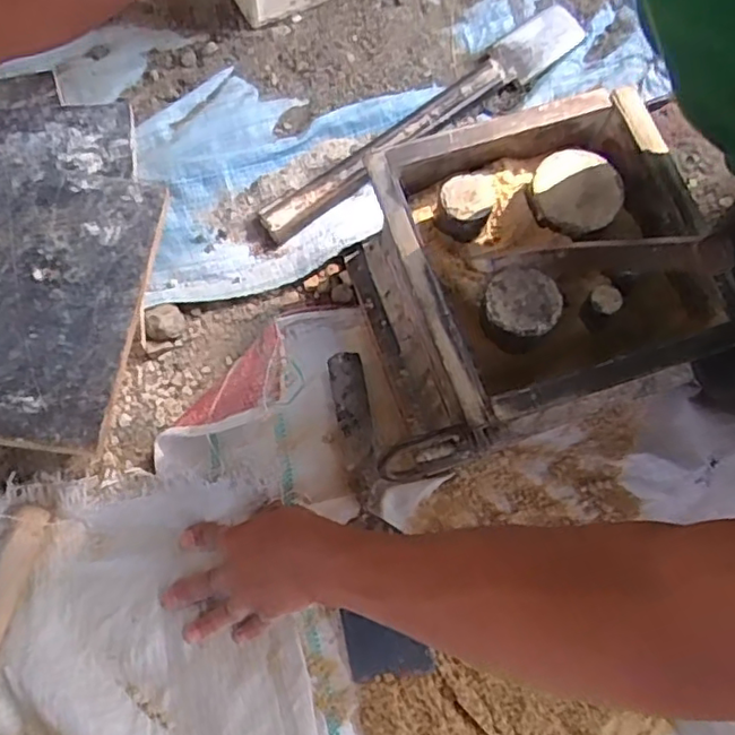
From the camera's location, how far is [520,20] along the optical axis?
0.731m

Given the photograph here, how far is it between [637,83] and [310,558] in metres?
0.620

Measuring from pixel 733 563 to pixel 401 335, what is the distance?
39.5 cm

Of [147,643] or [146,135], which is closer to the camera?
[147,643]

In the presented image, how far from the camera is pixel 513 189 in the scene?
571mm

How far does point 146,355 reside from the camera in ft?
1.984

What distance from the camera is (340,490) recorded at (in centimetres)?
57.6

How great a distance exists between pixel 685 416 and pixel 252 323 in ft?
1.316

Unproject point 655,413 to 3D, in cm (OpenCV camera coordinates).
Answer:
(26.4, 4.2, 61.3)

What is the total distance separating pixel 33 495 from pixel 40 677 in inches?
5.62

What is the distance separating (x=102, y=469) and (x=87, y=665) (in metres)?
0.158

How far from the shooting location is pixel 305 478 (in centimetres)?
57.8

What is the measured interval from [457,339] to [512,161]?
19.0 centimetres

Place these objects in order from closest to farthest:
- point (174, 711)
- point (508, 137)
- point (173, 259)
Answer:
1. point (174, 711)
2. point (508, 137)
3. point (173, 259)

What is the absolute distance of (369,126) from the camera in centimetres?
67.9

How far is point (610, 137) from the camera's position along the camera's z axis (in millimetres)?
587

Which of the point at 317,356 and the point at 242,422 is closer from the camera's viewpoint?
the point at 242,422

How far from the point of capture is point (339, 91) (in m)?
0.685

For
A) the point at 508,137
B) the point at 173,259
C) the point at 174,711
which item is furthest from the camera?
the point at 173,259

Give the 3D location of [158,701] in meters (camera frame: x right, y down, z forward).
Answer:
(-0.162, 0.259, 0.508)

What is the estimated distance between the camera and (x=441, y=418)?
577mm

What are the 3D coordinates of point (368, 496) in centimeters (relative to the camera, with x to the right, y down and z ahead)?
(0.0, 10.7, 54.6)

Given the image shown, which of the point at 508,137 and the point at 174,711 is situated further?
the point at 508,137
